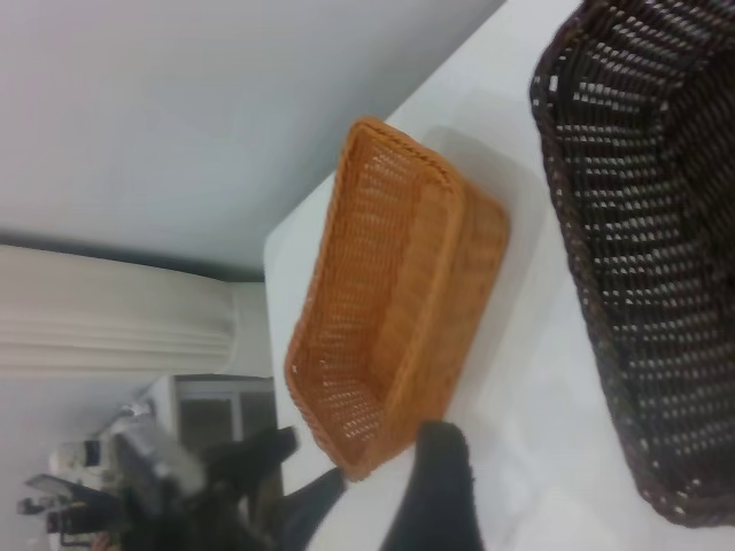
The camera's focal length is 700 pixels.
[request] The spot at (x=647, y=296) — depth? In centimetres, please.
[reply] 39.6 cm
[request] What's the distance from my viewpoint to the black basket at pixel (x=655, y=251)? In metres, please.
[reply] 0.413 m
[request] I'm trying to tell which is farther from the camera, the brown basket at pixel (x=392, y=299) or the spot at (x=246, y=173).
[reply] the spot at (x=246, y=173)
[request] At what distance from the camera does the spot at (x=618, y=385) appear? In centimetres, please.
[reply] 37.2 cm
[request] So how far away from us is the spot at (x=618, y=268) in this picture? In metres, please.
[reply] 0.400 m
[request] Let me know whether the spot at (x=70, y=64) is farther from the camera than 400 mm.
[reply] yes
